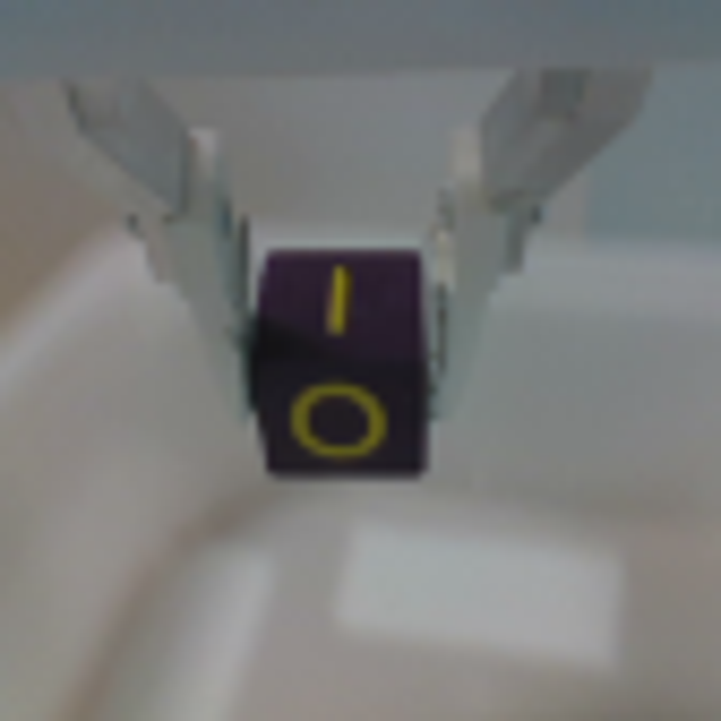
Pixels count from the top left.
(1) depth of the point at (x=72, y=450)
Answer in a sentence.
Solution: That's 29.7 cm.
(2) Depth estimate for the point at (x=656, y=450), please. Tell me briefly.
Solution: Somewhere near 33.1 cm.
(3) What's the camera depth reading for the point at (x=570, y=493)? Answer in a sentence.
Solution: I'd say 34.4 cm.
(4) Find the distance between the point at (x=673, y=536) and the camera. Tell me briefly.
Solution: Approximately 33.9 cm.
